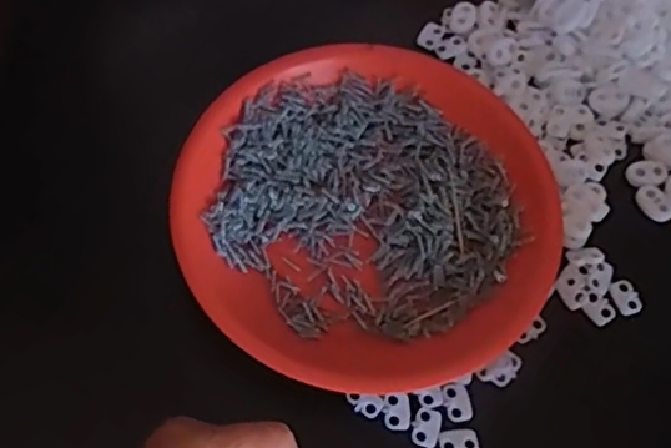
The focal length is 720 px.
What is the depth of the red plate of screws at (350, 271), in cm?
38.1
